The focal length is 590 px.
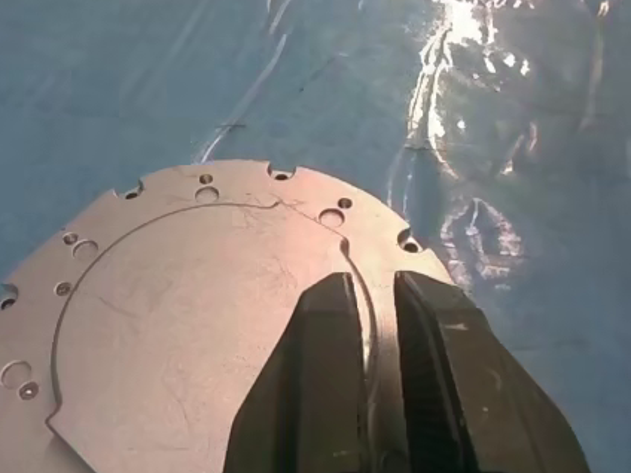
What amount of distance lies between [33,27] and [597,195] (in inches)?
8.37

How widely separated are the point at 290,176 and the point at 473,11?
0.137 m

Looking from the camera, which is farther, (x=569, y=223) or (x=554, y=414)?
(x=569, y=223)

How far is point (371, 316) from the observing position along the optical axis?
0.378 ft

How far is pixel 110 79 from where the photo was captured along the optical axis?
20.7 cm

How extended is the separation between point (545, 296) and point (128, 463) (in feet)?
0.353

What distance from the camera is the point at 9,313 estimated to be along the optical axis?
0.115m

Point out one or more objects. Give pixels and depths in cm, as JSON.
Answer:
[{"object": "lid", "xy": [162, 372], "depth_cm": 10.3}]

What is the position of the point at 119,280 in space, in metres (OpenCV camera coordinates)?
(-0.039, 0.009, 0.116)

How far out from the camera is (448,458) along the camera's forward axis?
2.62 inches

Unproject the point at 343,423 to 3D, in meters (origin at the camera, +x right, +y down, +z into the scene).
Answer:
(0.003, 0.021, 0.065)

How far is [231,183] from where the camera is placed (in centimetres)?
13.2

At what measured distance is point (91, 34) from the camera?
22.3cm

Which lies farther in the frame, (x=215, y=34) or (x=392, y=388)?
(x=215, y=34)

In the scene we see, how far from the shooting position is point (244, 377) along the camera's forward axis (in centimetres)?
10.5

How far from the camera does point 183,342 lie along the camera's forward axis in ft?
0.351

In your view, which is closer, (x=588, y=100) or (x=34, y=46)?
(x=588, y=100)

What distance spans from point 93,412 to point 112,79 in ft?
0.469
